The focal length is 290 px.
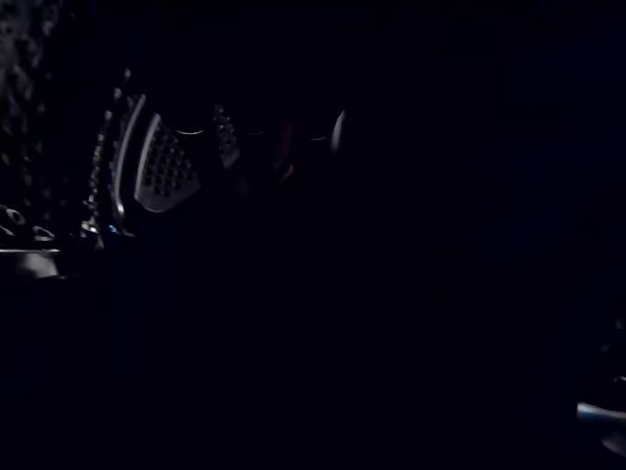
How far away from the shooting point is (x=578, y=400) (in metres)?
0.07

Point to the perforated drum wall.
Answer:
(166, 166)
